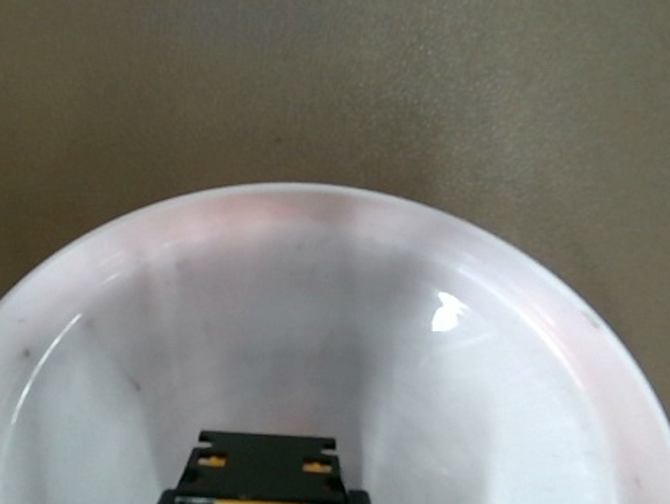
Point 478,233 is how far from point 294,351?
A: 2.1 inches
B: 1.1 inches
A: 2.1 inches
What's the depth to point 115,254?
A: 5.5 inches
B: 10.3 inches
A: 5.5 inches
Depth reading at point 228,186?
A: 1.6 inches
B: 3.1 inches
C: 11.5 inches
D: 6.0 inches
D: 6.0 inches
